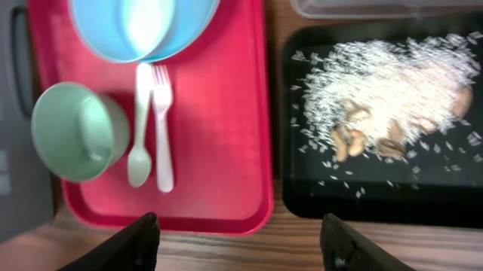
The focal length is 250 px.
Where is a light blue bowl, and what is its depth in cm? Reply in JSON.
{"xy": [123, 25], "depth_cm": 29.8}
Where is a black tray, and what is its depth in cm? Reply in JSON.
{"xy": [441, 202], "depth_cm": 25.1}
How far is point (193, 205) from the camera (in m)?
0.319
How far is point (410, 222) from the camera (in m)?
0.230
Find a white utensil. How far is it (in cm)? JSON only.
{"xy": [161, 89], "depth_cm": 29.7}
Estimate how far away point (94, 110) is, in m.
0.328
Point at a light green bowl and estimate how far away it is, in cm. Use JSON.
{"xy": [79, 120], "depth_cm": 33.7}
